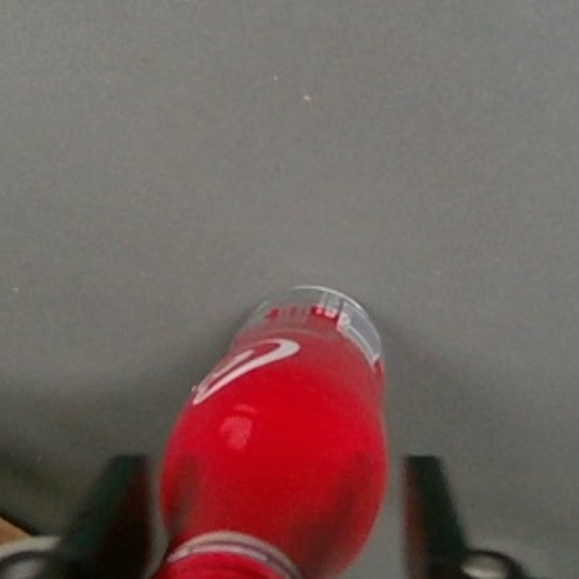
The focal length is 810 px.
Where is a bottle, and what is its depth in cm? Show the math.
Position in the image: (274, 449)
Opposite edges: (162, 490), (367, 538)
Size in pixels = sqrt((367 - 162)^2 + (538 - 490)^2) = 211 px
Physical size ≈ 4.0 cm
Distance = focal length * physical size / size in pixels = 810 * 4.0 / 211 = 15.4 cm
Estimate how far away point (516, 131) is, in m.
0.287
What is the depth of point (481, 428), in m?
0.296
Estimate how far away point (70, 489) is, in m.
0.305
